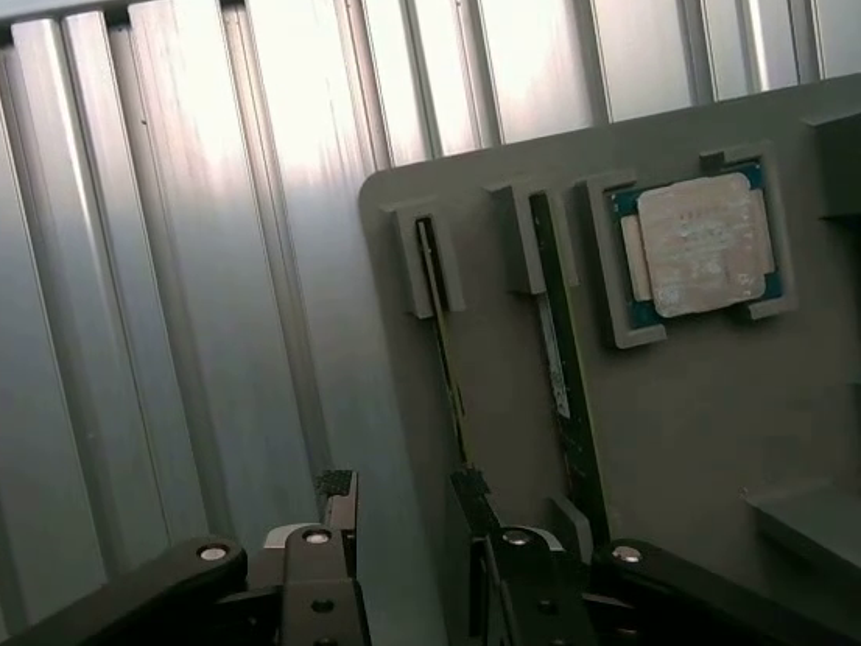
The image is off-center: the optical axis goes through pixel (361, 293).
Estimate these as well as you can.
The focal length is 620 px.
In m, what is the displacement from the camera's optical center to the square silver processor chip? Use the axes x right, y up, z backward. (0.112, 0.022, -0.200)
